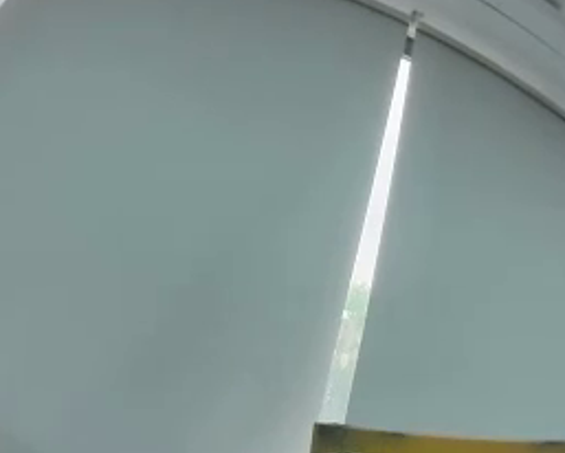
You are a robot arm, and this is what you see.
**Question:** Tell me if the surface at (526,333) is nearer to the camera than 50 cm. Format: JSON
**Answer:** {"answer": false}

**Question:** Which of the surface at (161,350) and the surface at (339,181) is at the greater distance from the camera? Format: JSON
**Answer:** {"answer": "surface at (339,181)"}

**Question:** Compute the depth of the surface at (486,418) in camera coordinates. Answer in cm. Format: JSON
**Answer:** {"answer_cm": 92.6}

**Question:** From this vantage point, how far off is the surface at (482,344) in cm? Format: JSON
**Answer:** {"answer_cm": 99.6}

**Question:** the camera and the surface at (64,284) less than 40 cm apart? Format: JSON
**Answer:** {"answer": false}

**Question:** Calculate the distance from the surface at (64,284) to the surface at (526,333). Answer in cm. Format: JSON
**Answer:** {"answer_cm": 160.1}

